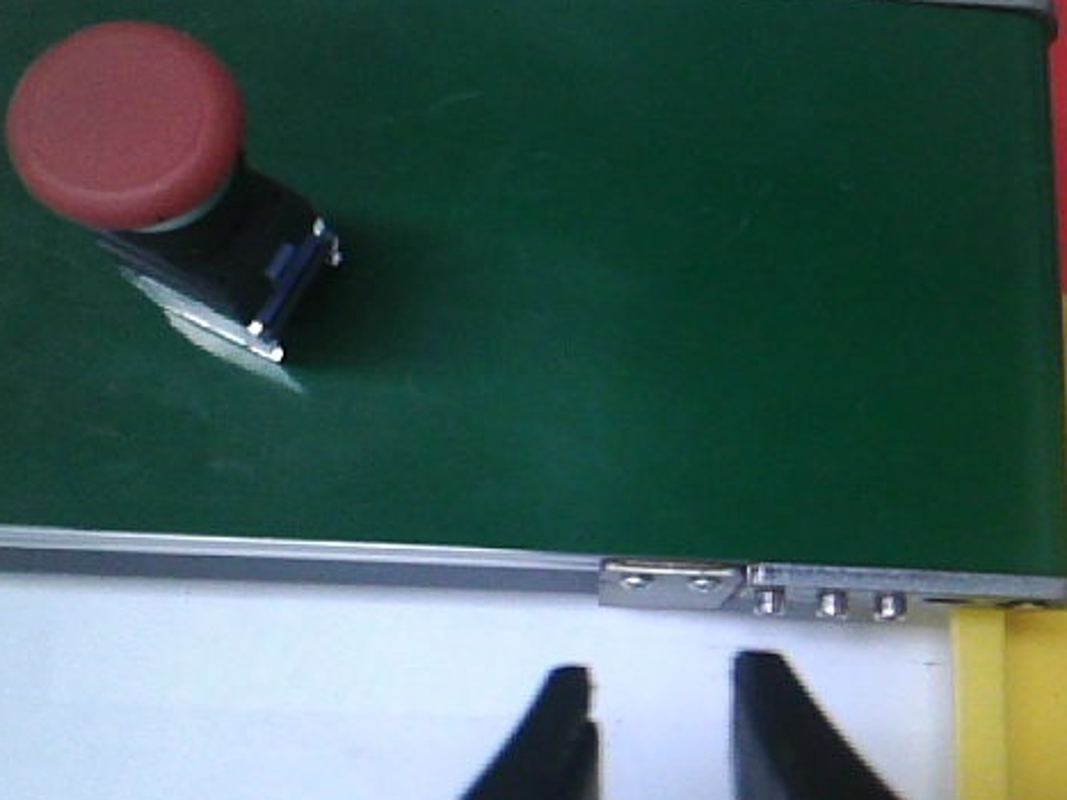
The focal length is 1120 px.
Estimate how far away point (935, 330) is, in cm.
27.1
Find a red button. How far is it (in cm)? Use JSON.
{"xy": [126, 117], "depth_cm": 18.3}
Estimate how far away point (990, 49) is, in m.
0.29
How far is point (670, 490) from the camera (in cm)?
25.6
